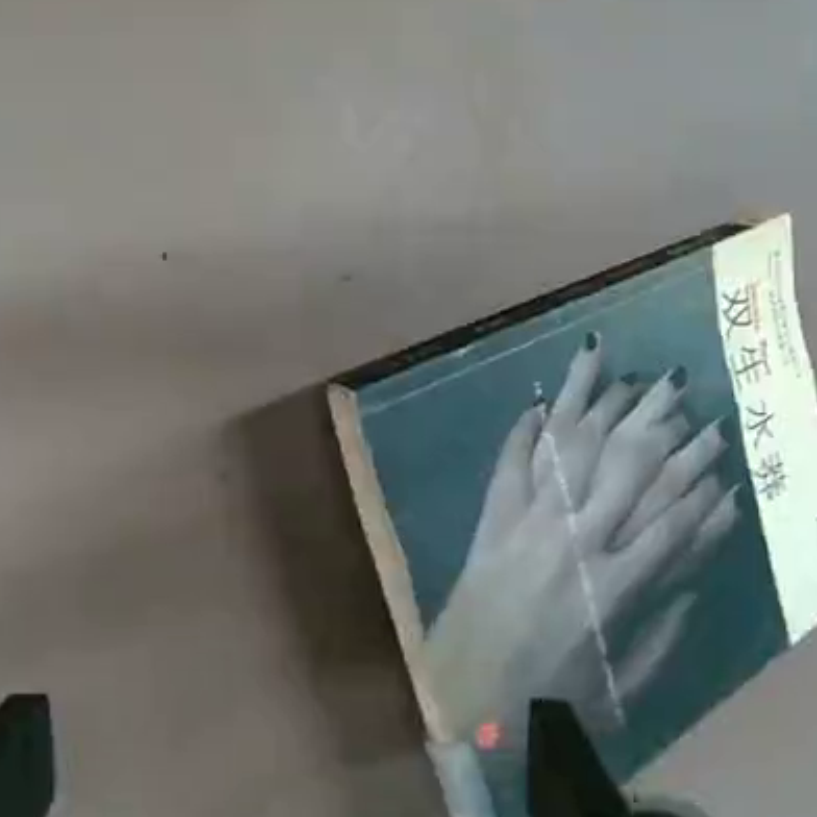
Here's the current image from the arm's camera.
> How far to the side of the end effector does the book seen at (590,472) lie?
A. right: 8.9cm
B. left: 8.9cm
A
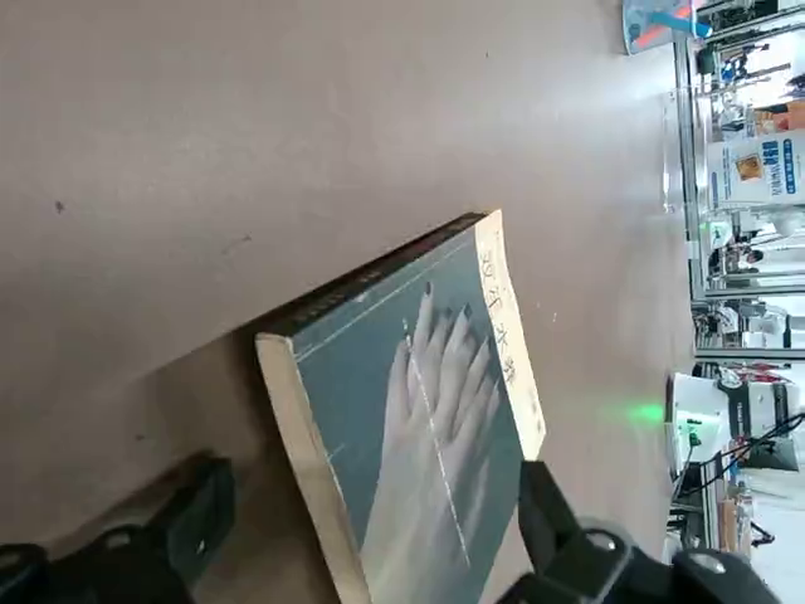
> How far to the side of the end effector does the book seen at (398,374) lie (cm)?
right: 0.5cm
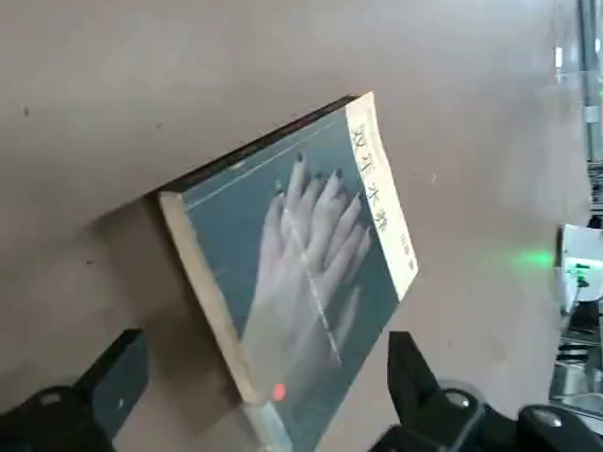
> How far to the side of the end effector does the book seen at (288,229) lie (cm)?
right: 0.5cm
